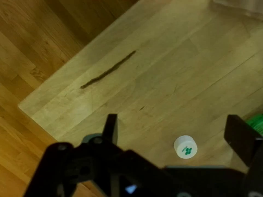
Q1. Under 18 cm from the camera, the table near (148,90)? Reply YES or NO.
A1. NO.

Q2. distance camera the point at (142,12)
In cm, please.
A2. 22.6 cm.

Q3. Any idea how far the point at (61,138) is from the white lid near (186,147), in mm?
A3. 173 mm.

